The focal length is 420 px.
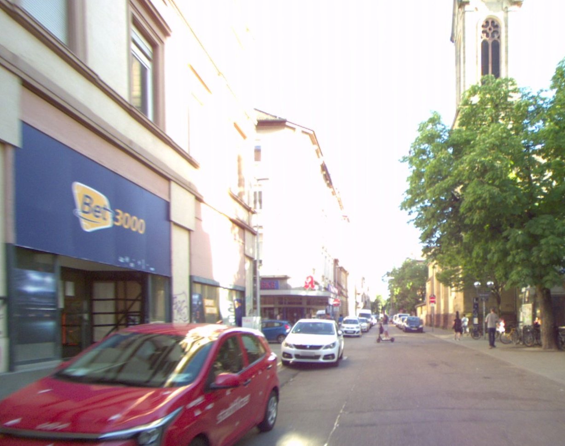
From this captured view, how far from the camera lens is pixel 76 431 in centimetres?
334

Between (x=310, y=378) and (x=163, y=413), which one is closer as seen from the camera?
(x=163, y=413)

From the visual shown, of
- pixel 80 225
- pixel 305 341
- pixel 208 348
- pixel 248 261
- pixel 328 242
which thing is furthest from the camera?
pixel 328 242

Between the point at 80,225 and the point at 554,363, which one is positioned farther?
the point at 554,363

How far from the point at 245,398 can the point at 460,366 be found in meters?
9.65

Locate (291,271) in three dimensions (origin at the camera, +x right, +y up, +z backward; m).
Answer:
(0.88, -3.41, -30.11)

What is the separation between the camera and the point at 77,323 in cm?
1192

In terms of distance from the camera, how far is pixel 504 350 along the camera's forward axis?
15.3 metres

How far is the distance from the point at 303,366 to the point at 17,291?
8597 millimetres

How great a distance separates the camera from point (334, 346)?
12.6 metres

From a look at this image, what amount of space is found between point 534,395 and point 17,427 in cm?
829

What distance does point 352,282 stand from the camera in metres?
72.9

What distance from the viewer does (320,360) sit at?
11881mm

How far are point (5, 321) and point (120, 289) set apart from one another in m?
3.79

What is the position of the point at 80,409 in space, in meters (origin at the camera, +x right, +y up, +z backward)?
(-1.59, -1.54, -3.66)

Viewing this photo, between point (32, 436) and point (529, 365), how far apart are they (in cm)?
1279

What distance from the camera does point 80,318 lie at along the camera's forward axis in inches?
471

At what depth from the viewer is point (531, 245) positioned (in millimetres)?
14662

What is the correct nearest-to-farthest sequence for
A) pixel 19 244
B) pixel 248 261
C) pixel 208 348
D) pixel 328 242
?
pixel 208 348, pixel 19 244, pixel 248 261, pixel 328 242

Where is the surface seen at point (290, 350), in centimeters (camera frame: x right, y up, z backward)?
(29, -384, -1260)

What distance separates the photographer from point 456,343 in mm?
21410

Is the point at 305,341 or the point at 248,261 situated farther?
the point at 248,261

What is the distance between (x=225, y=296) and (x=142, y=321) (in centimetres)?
509
